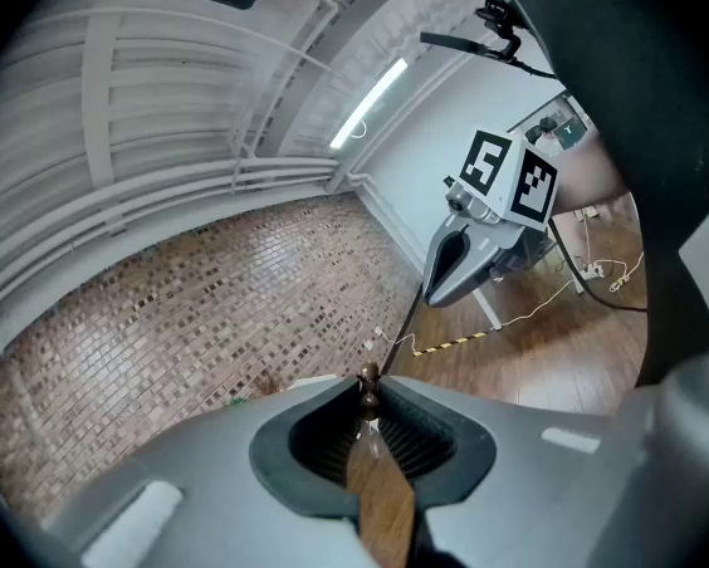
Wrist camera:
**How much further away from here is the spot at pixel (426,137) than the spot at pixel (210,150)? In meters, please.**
0.92 metres

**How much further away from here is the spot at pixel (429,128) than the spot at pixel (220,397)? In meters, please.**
1.19 metres

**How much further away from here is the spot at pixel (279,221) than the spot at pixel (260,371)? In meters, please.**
0.79 metres

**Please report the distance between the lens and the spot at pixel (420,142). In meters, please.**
2.38 metres

